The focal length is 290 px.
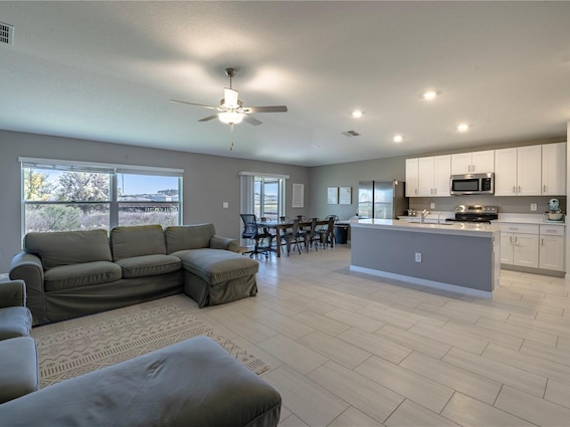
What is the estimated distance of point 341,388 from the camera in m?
1.93

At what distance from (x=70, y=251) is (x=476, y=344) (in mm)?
4409

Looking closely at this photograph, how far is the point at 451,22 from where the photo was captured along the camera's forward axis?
2014mm

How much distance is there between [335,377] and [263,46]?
2616mm

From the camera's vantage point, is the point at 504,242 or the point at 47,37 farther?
the point at 504,242

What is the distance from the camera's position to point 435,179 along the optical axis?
6.27m

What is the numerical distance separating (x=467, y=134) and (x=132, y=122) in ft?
18.5

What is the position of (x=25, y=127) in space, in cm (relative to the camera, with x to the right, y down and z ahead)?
(-412, -138, 476)

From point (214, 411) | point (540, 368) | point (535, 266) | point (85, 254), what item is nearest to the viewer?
point (214, 411)

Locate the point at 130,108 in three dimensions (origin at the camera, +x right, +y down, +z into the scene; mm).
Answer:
(-2056, -1408, 3941)

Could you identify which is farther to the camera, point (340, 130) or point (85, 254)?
point (340, 130)

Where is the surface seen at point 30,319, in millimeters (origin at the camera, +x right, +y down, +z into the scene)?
(-1884, 791, 2221)

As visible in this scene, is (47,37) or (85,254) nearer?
(47,37)

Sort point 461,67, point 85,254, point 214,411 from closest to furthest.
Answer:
point 214,411, point 461,67, point 85,254

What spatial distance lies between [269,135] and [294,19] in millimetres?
3443

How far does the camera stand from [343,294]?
3817mm

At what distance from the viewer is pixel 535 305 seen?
131 inches

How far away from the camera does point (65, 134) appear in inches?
205

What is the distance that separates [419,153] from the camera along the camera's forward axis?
6860mm

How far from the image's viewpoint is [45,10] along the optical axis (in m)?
2.02

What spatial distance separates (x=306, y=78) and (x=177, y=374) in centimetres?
279

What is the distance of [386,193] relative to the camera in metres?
6.89

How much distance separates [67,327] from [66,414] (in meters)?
2.46
